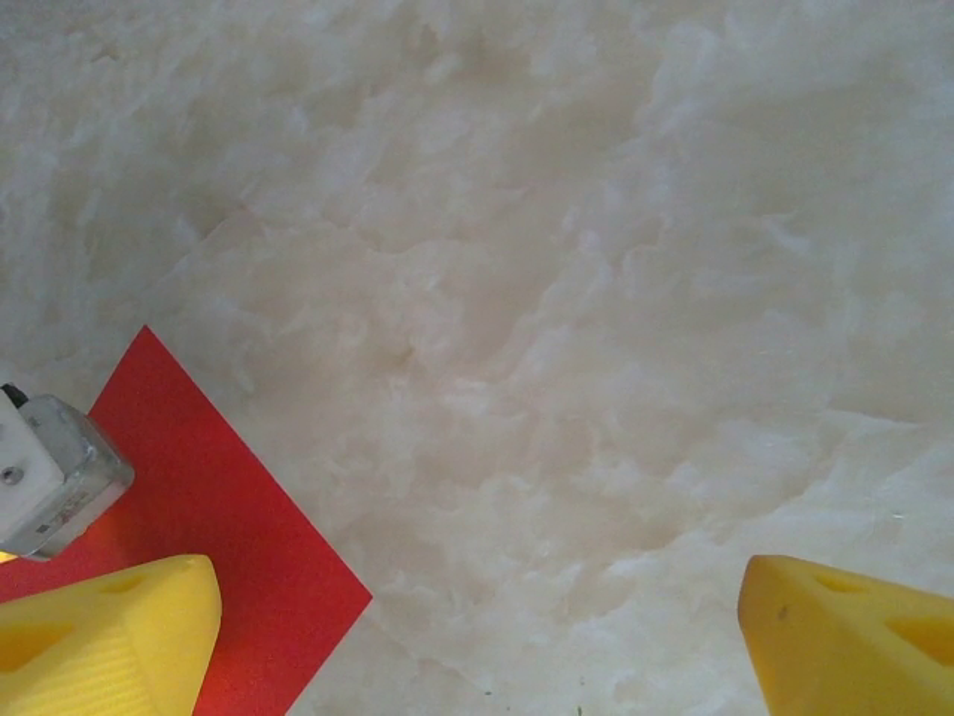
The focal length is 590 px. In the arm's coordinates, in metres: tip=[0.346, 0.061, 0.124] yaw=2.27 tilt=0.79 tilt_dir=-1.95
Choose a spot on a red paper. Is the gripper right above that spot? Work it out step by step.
Red paper: at (200, 498)
Where the gripper would land: (624, 539)
Error right in the picture ≈ -0.193 m
Error up in the picture ≈ 0.012 m
Picture right, in the arm's axes = (cos(yaw), sin(yaw)) = (cos(2.27), sin(2.27)) = (-0.644, 0.765)
Picture up, in the arm's axes = (-sin(yaw), cos(yaw)) = (-0.765, -0.644)
Move = error right × picture right + error up × picture up = -0.193 × (-0.644, 0.765) + 0.012 × (-0.765, -0.644) = (0.115, -0.155) m
New position = tip + move = (0.346, 0.061) + (0.115, -0.155) = (0.461, -0.094) m
Distance to move = √(0.115² + (-0.155)²) = 0.193 m
Lined up (within 0.02 m)? 0.193 ≥ 0.02, so no
